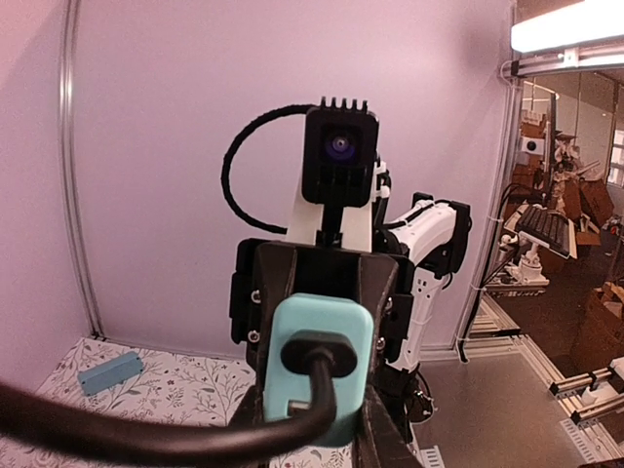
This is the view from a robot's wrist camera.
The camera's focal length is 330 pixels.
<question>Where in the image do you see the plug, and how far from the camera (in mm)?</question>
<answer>(x=313, y=350), 74mm</answer>
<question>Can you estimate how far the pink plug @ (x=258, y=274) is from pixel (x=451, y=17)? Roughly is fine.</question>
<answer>Not in view.</answer>
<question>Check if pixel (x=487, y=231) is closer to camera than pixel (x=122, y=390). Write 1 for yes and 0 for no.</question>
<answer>0</answer>
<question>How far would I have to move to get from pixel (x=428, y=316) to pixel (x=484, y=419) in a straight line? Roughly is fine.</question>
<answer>About 330mm.</answer>
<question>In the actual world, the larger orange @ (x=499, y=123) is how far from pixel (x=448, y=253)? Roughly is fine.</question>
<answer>No larger orange in view.</answer>
